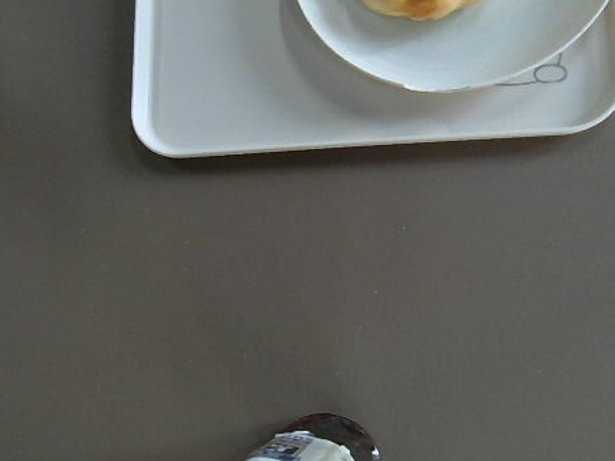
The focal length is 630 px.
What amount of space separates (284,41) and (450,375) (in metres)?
0.239

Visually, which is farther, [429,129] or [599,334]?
[429,129]

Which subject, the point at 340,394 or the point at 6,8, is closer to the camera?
the point at 340,394

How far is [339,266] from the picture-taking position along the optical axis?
396 mm

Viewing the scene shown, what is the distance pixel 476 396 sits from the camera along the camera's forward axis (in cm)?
37.1

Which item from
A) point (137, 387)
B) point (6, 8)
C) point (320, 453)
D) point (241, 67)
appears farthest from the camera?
point (6, 8)

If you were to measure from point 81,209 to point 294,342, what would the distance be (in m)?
0.175

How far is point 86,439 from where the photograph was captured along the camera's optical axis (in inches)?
15.70

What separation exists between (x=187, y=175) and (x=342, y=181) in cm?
10.4

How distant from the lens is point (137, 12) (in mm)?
441

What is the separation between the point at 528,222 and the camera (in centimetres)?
38.5

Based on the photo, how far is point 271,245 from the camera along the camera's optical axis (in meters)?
0.405

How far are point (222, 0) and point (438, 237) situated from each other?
220 millimetres

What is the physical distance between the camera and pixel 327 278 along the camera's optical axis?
15.58 inches

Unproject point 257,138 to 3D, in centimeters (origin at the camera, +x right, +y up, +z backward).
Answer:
(-3.3, 6.0, -41.7)

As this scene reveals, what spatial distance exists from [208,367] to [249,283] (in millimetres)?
59

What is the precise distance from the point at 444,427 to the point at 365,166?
16.5cm

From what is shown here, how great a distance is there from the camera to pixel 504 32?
401 mm

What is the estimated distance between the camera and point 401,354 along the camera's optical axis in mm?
381

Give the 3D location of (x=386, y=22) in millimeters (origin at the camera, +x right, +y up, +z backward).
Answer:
(50, 133, -416)

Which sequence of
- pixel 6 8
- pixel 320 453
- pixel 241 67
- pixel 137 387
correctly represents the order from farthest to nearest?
pixel 6 8, pixel 241 67, pixel 137 387, pixel 320 453

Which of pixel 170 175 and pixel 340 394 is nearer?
pixel 340 394

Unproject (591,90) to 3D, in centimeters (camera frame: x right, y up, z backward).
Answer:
(16.7, 8.2, -39.2)
